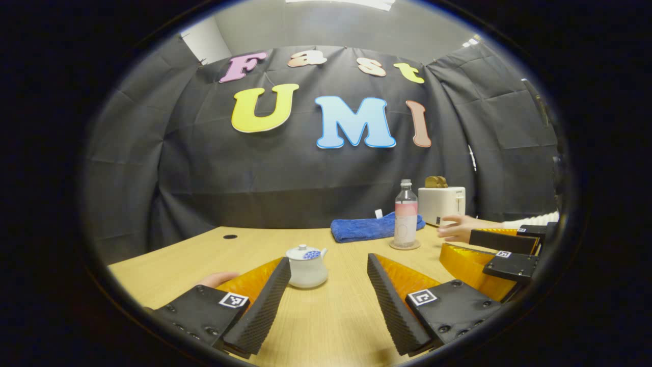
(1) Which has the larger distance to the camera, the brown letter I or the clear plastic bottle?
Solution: the brown letter I
